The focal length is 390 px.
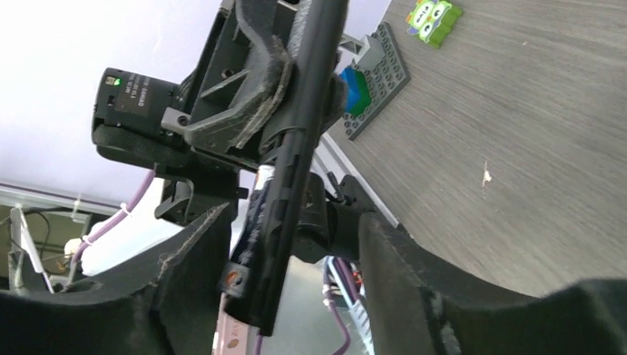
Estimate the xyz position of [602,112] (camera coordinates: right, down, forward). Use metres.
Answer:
(0.212, -0.048, 0.292)

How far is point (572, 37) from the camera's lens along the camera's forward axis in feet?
1.068

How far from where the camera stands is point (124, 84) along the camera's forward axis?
261 millimetres

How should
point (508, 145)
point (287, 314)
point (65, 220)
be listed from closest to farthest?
point (508, 145)
point (287, 314)
point (65, 220)

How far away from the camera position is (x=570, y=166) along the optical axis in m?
0.302

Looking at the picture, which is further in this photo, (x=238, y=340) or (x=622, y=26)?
(x=238, y=340)

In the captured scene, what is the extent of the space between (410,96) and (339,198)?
0.526 ft

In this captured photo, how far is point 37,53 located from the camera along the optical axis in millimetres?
542

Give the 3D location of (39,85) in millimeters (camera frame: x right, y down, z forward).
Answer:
(-407, -136, 564)

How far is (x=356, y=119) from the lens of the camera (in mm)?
564

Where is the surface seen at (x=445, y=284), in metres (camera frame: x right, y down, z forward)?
(0.026, 0.021, 0.079)

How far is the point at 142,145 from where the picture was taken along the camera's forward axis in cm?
28.4

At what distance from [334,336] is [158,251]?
1.441 feet

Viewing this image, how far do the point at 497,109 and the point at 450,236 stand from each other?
128 mm

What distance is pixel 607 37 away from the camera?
11.85 inches

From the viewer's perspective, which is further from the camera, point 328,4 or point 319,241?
point 319,241

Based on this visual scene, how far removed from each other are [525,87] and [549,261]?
153 millimetres

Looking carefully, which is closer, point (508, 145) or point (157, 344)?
point (157, 344)

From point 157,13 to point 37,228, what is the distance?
41.8 cm

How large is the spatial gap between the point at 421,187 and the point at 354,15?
1.189 ft

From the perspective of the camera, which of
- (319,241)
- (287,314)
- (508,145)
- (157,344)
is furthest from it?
(287,314)

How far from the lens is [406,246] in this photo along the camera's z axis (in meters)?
0.105

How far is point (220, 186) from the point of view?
32.1cm
